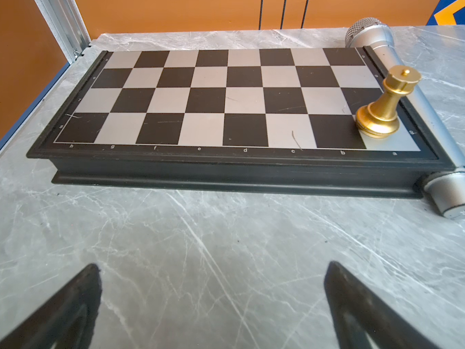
Can you tell how far the chessboard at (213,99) is from the camera (cm)? Reply in plain English.
Answer: Looking through the camera, the chessboard is about 21.6 cm away.
how far away is the silver microphone from the camera in this shot
Answer in cm. Reply in plain English.
Answer: Along the camera's viewing axis, the silver microphone is 15.8 cm out.
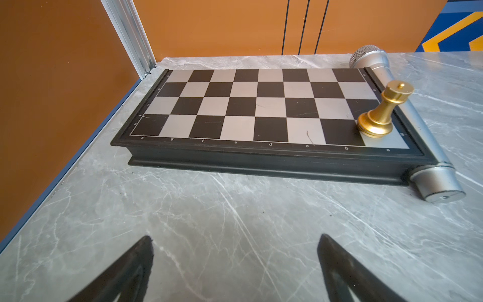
Can you tell how far the chessboard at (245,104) is from the camera (cm)? Reply in plain English.
Answer: Looking through the camera, the chessboard is about 21.2 cm away.
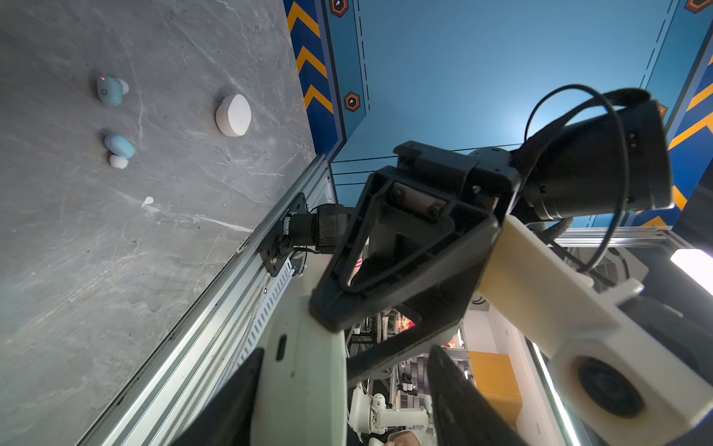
Can you tell how far the white pebble-shaped case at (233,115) is from the camera (cm)? Reply in plain English.
Answer: Looking through the camera, the white pebble-shaped case is about 33.9 cm away.
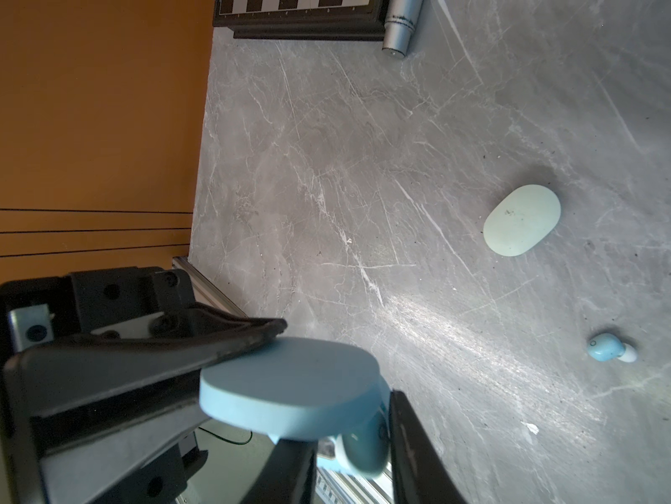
Can you tell how far the mint case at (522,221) is from the camera (cm)? Reply in plain English.
Answer: Looking through the camera, the mint case is about 22.2 cm away.
